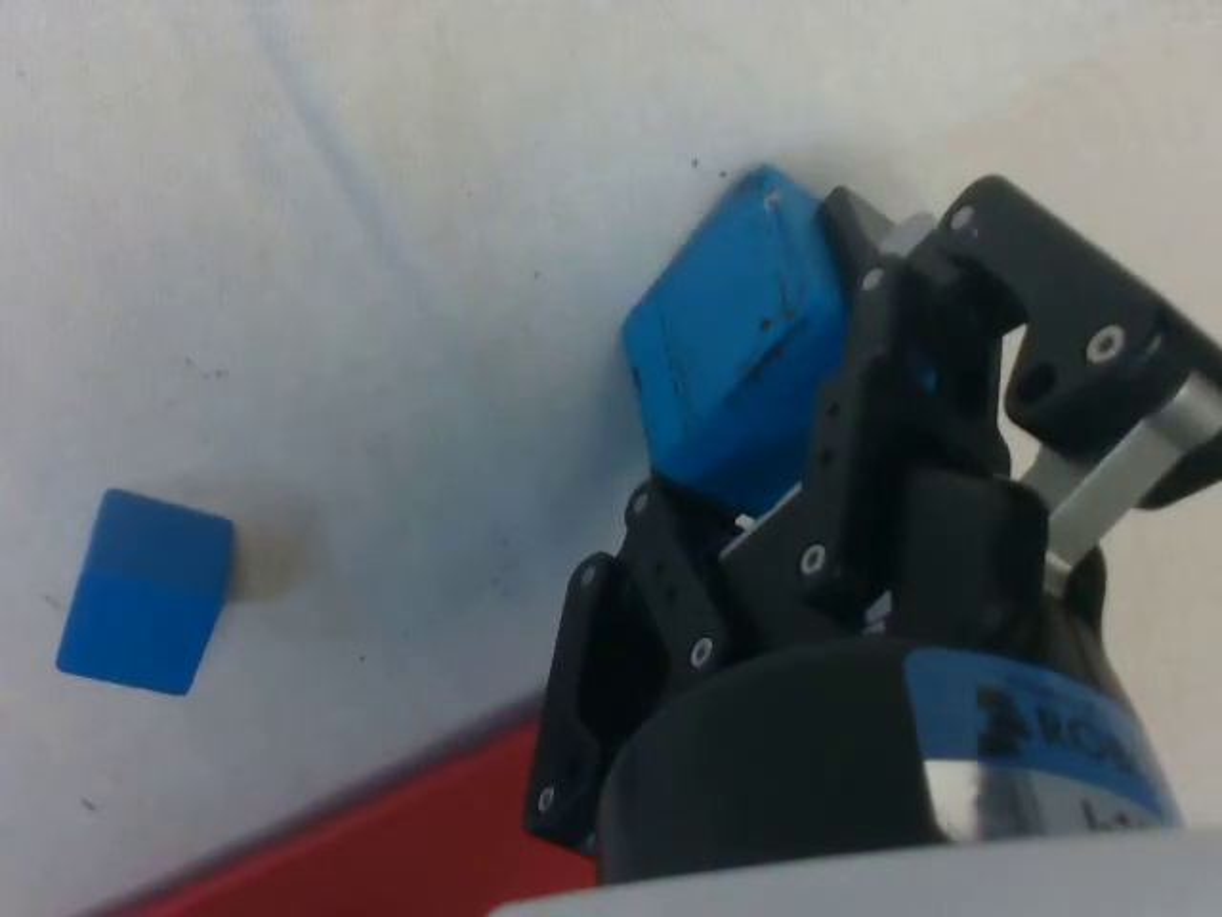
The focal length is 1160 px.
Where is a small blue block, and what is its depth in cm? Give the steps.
Position in the image: (147, 589)
Endpoints: (124, 684), (177, 505)
Span in the image = sqrt((177 - 124)^2 + (684 - 505)^2) = 187 px
Actual span ≈ 4.0 cm
Depth = focal length * actual span / span in the image = 1160 * 4.0 / 187 = 24.8 cm
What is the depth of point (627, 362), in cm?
26.2
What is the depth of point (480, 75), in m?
0.221
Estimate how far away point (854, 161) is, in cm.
24.5
